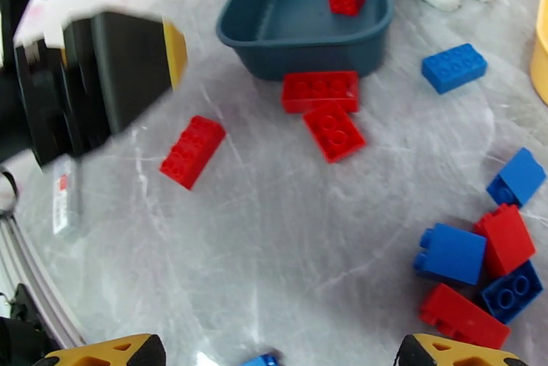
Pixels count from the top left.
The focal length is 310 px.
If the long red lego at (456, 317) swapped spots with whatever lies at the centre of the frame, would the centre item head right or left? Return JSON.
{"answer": "right"}
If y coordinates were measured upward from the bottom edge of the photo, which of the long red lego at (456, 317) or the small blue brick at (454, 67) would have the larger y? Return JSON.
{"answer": "the small blue brick"}
